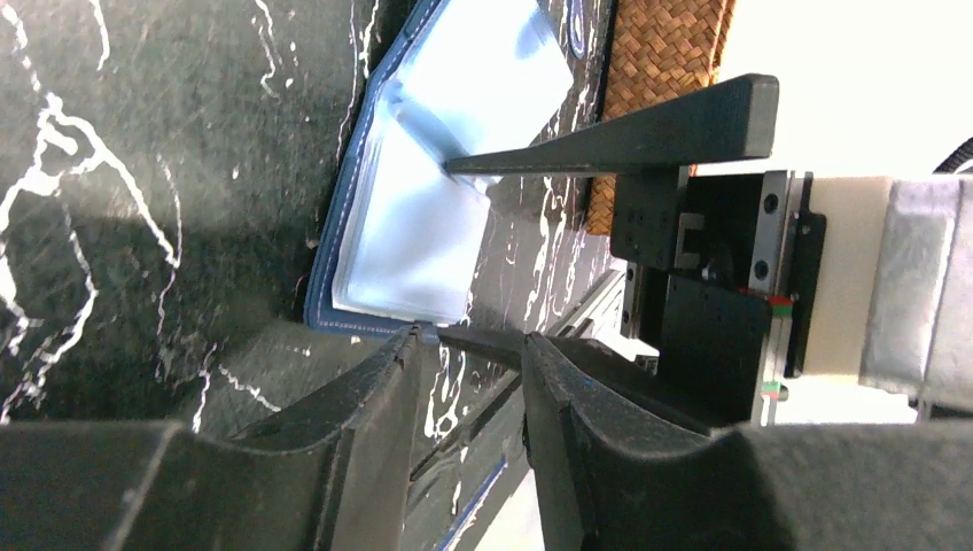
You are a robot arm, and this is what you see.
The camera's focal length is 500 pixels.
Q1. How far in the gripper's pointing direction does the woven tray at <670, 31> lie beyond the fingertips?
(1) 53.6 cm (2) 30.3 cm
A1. (2) 30.3 cm

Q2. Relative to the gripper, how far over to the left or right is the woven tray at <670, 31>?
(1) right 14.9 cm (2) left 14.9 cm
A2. (1) right 14.9 cm

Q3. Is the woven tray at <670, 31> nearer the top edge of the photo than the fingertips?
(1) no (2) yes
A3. (2) yes

